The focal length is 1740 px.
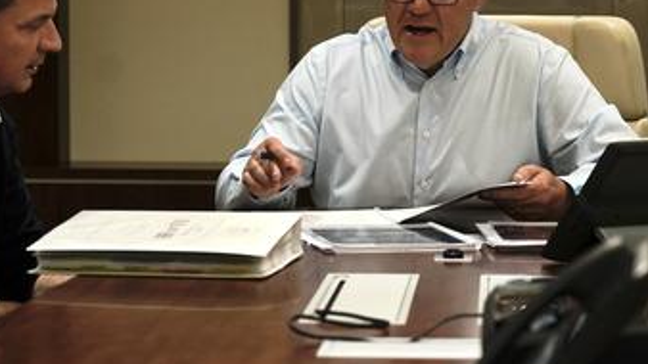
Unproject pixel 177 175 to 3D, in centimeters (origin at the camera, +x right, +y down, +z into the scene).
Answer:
(-39, -2, 457)

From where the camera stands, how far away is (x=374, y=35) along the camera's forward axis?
143 inches

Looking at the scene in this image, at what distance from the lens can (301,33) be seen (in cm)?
550

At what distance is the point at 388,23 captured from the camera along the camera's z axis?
3556mm

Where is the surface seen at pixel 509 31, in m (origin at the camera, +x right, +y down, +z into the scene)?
(0.38, -0.31, 3.59)

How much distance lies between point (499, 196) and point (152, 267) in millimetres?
760

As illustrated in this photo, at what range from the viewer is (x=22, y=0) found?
8.80ft

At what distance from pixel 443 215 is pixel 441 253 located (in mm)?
322

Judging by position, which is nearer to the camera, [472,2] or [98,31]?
[472,2]

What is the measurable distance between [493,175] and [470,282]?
3.65ft

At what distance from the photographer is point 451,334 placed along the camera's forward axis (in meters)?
1.97

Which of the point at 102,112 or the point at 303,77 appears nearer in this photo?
the point at 303,77

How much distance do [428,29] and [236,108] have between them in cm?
224

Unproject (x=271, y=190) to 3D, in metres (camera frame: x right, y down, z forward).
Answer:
(-0.09, 0.01, 2.97)

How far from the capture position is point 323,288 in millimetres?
2271

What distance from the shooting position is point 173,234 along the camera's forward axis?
251cm

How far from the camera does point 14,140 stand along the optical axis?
2.89 m

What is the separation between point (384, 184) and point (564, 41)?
1.77ft

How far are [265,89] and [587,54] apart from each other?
6.68 ft

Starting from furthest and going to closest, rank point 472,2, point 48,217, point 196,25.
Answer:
point 196,25 > point 48,217 > point 472,2

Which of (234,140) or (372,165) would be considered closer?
(372,165)

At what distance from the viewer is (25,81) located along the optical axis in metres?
2.71

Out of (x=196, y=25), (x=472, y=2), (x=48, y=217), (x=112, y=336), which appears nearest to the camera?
(x=112, y=336)
